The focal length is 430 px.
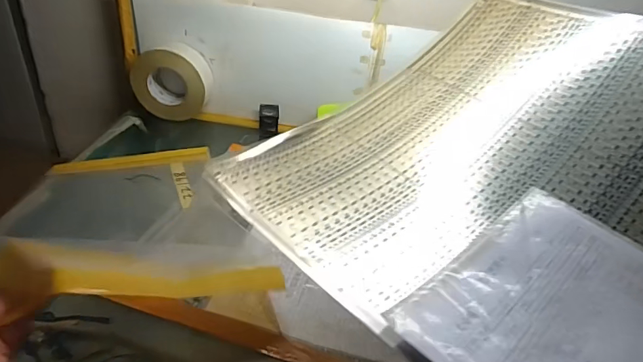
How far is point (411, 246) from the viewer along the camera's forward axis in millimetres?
333

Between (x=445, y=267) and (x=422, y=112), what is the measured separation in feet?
0.664

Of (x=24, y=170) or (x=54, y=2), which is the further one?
(x=24, y=170)

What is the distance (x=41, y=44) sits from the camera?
95.4 centimetres

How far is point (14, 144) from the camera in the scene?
1.152m

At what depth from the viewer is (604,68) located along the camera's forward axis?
42.9 cm

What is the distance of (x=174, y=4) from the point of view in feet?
2.724

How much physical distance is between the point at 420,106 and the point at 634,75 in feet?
0.655

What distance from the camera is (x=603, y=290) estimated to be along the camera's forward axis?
1.017ft

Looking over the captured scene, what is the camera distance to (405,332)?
24.8cm

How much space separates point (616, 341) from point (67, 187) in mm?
723

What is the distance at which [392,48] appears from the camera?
0.811 metres

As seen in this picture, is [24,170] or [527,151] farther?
[24,170]

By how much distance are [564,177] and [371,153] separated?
17.5cm

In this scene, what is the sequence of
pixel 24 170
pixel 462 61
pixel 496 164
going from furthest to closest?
pixel 24 170 > pixel 462 61 > pixel 496 164

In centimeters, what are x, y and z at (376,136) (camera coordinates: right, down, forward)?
(5.6, -4.5, 43.7)

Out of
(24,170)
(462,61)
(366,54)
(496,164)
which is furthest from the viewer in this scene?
(24,170)

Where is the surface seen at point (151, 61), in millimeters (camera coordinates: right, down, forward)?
(-328, -230, 834)

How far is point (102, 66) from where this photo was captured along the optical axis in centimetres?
94.2

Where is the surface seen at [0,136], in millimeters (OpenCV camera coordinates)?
(-840, -116, 1129)

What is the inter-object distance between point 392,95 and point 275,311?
0.937 feet

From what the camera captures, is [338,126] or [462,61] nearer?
[338,126]

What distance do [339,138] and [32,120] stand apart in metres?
1.117
